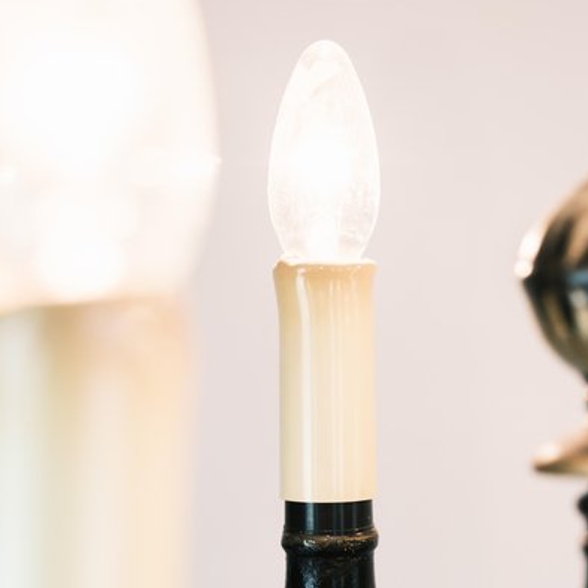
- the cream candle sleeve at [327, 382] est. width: 29 millimetres
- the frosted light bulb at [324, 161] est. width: 37 millimetres
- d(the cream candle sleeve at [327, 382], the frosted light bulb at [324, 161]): 93 millimetres
